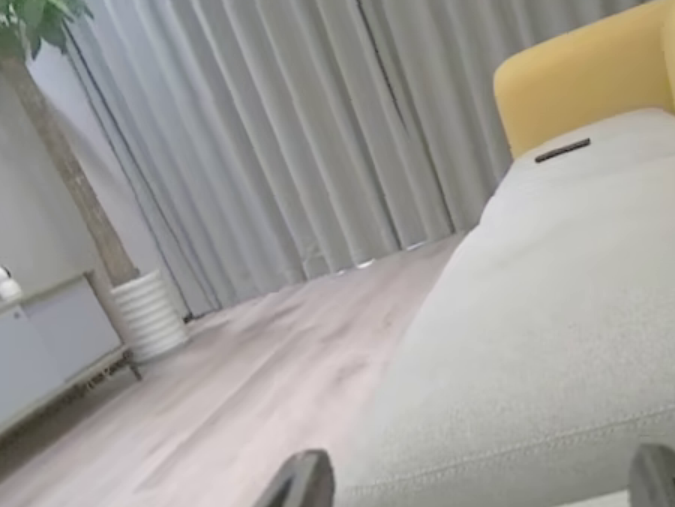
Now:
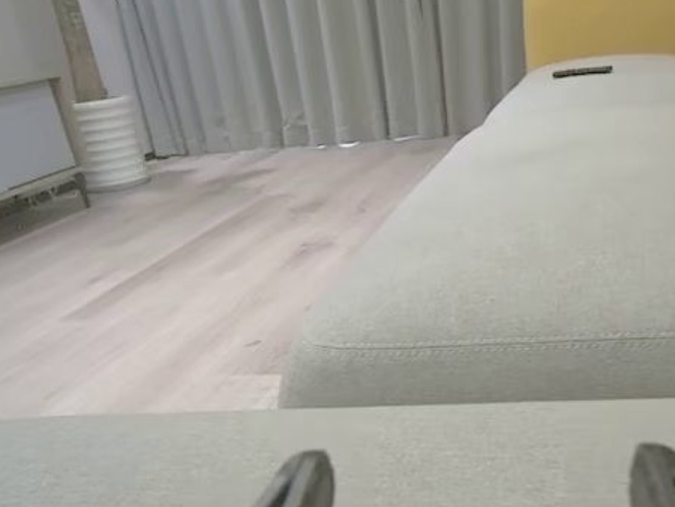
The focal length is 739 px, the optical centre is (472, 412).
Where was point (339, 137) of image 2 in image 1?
[356, 259]
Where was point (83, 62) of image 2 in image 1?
[111, 249]
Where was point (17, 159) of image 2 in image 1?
[68, 352]
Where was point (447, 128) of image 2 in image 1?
[453, 225]
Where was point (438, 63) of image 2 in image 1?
[432, 170]
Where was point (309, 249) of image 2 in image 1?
[345, 373]
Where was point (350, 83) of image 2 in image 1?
[354, 208]
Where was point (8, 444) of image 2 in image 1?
out of view
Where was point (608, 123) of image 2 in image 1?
[592, 198]
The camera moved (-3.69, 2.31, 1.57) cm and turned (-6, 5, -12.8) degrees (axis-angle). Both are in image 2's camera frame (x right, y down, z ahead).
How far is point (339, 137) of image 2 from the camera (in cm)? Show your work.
Same point in image 1: (356, 259)
Lens distortion: small
With the camera's turn undone = (356, 259) rotated by (6, -5, 12.8) degrees = (333, 143)
Parallax in x = 333 - 339 = -6 px, too small to triangulate
Estimated depth ≈ 375.4 cm
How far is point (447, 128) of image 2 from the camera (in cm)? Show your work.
Same point in image 1: (453, 225)
Lens distortion: small
With the camera's turn undone = (453, 225) rotated by (6, -5, 12.8) degrees = (439, 133)
Parallax in x = 439 - 447 = -8 px, too small to triangulate
Estimated depth ≈ 364.8 cm
